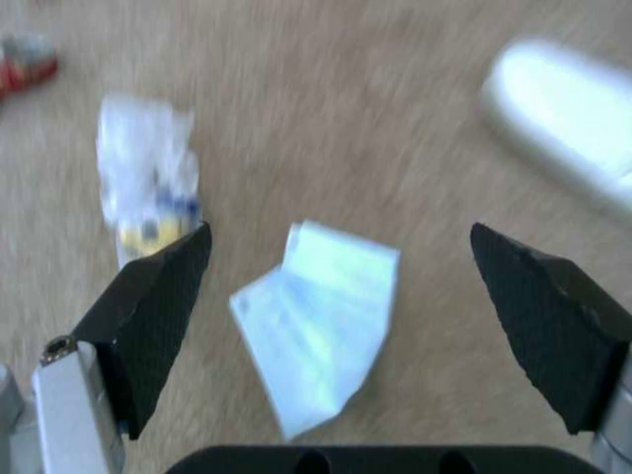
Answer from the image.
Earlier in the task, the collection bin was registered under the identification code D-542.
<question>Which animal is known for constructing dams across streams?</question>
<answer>The beaver</answer>
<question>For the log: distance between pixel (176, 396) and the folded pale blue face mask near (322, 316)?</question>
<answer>Approx. 5.1 in</answer>
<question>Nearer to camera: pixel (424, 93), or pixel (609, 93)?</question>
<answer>Pixel (609, 93)</answer>
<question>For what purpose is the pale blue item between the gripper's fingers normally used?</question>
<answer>Covering the nose and mouth</answer>
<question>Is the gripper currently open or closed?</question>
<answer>Open</answer>
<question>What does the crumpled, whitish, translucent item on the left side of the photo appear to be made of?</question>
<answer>It appears to be made of thin plastic.</answer>
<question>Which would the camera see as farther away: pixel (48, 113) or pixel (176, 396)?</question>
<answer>Pixel (48, 113)</answer>
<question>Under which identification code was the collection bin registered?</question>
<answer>The collection bin was registered under the code D-542.</answer>
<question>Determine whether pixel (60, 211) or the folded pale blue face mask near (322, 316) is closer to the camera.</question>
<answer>The folded pale blue face mask near (322, 316)</answer>
